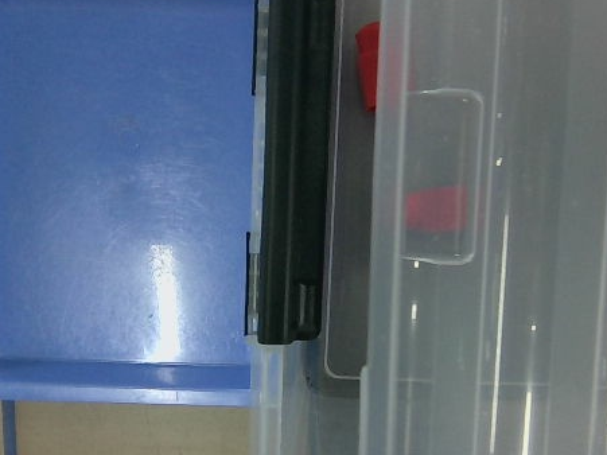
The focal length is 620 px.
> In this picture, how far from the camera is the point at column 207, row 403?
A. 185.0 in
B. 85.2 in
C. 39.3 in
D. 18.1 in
D.
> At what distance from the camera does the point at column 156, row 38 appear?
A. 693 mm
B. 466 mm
B.
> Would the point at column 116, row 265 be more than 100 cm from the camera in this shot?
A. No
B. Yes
A.
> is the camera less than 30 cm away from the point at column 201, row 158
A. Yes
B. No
B.
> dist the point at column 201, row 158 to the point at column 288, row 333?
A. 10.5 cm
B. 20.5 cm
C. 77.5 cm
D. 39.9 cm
B.
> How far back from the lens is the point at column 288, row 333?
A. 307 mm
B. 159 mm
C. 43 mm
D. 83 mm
A.
